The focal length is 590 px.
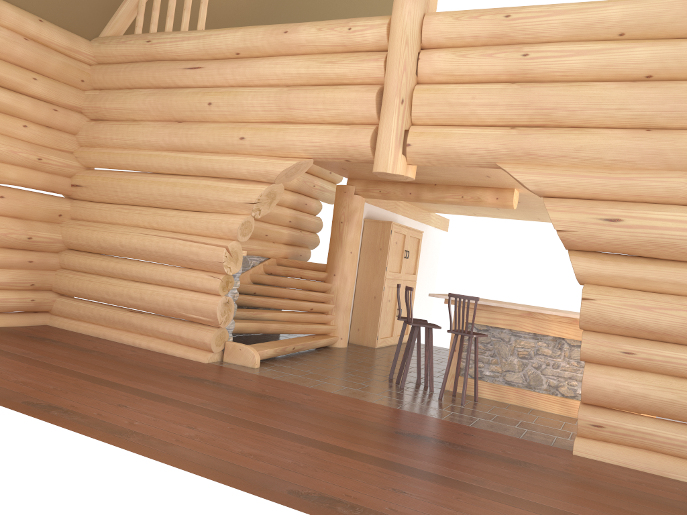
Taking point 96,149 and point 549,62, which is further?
point 96,149

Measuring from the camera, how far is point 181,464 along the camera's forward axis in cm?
411

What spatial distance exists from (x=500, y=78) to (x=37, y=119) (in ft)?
20.8

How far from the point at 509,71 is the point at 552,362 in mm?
3620

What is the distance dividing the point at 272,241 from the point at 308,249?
130 centimetres

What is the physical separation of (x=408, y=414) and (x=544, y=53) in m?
4.05

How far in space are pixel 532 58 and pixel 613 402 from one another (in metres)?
3.55

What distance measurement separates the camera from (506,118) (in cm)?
630

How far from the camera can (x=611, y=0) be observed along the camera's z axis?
5.95 metres

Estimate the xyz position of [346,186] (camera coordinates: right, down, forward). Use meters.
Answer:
(0.05, -1.28, 10.66)

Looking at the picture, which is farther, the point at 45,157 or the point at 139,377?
the point at 45,157

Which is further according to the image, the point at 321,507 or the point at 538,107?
the point at 538,107

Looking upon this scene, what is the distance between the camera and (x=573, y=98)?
19.5ft

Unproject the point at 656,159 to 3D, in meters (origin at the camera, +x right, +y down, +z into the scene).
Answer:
(2.95, -0.92, 5.61)

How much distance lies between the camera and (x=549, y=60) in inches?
242

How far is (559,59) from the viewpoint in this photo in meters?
6.10

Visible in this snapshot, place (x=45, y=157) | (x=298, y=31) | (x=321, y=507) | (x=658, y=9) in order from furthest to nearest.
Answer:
(x=45, y=157) → (x=298, y=31) → (x=658, y=9) → (x=321, y=507)

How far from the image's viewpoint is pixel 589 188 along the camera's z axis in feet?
19.3

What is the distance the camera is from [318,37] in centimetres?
735

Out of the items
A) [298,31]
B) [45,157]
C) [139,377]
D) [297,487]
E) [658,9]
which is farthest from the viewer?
[45,157]

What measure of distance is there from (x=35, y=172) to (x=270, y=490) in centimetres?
681

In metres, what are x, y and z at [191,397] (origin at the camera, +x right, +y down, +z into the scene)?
(-1.51, 1.39, 5.90)

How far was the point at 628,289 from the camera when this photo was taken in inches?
227
